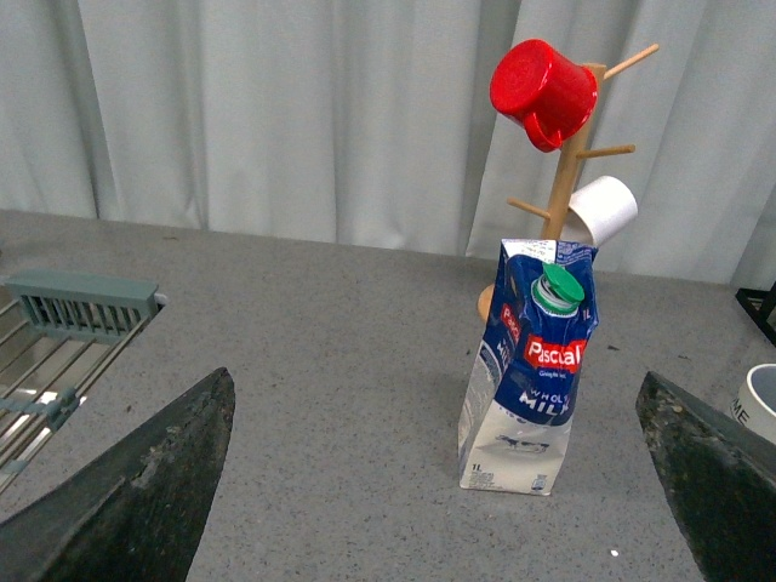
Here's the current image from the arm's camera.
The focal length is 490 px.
Which direction along the image's vertical axis must the gripper shift to point at the red mug seen at (546, 91)?
Up.
In which direction and by how much should the end effector translate sideways to align with the red mug seen at (546, 91)?
Right by 122mm.
